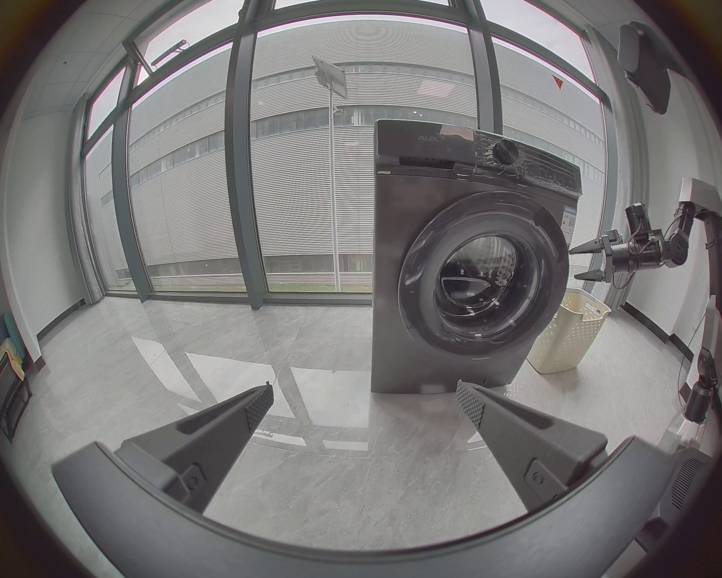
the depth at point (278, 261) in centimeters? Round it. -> about 127 centimetres
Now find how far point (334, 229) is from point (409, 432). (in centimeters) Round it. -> about 109 centimetres
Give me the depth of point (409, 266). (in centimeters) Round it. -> about 43 centimetres
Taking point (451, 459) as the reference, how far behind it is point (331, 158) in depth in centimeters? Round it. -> about 55 centimetres
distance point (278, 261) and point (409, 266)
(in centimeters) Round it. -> about 108 centimetres
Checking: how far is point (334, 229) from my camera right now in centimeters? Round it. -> about 116 centimetres
